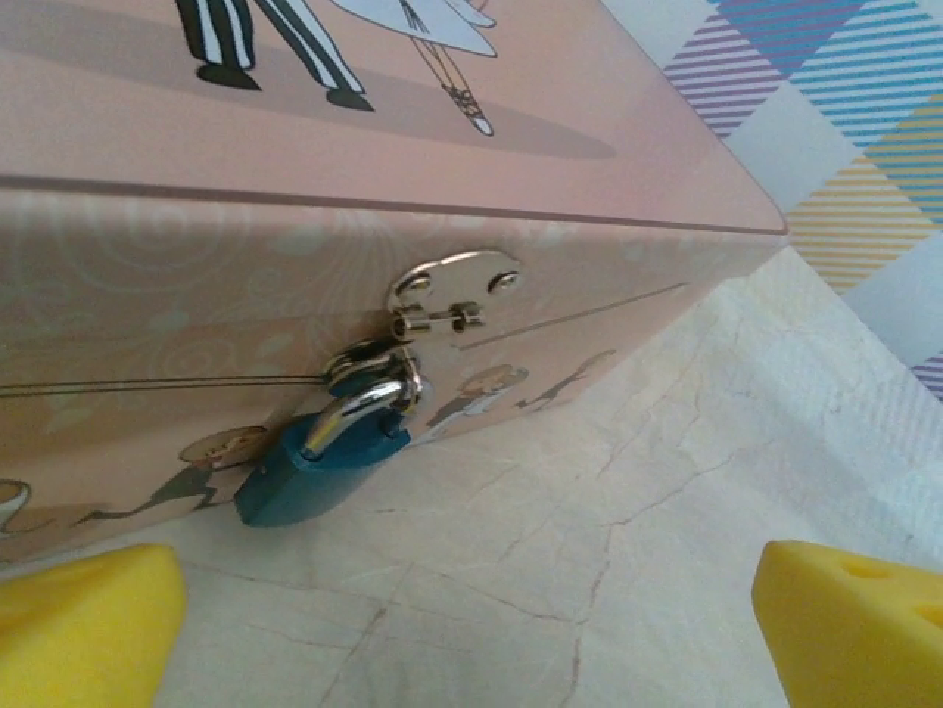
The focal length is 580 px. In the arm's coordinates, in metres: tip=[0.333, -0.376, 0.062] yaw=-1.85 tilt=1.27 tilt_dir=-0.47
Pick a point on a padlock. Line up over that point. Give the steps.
Padlock: at (324, 469)
Spot straight below the gripper: (361, 644)
Gap right in the image ≈ -0.025 m
Gap up in the image ≈ 0.012 m
Image right, in the arm's axes = (cos(yaw), sin(yaw)) = (cos(-1.85), sin(-1.85)) = (-0.276, -0.961)
Image up, in the arm's axes = (-sin(yaw), cos(yaw)) = (0.961, -0.276)
Move = gap right · image right + gap up · image up = -0.025 · (-0.276, -0.961) + 0.012 · (0.961, -0.276) = (0.018, 0.021) m
Target = tip + move = (0.333, -0.376) + (0.018, 0.021) = (0.351, -0.355) m
Length of the move = √(0.018² + 0.021²) = 0.028 m
Lined up before moving (within 0.02 m)? 0.028 ≥ 0.02, so no
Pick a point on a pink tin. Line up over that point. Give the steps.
Pink tin: at (486, 162)
Spot straight below the gripper: (361, 644)
Gap right in the image ≈ -0.025 m (measured in the arm's xy plane; from this camera angle, the point appears right of the landing spot)
Gap up in the image ≈ 0.037 m
Image right, in the arm's axes = (cos(yaw), sin(yaw)) = (cos(-1.85), sin(-1.85)) = (-0.276, -0.961)
Image up, in the arm's axes = (-sin(yaw), cos(yaw)) = (0.961, -0.276)
Move = gap right · image right + gap up · image up = -0.025 · (-0.276, -0.961) + 0.037 · (0.961, -0.276) = (0.042, 0.014) m
Target = tip + move = (0.333, -0.376) + (0.042, 0.014) = (0.375, -0.362) m
Length of the move = √(0.042² + 0.014²) = 0.044 m
Lined up before moving (within 0.02 m)? 0.044 ≥ 0.02, so no
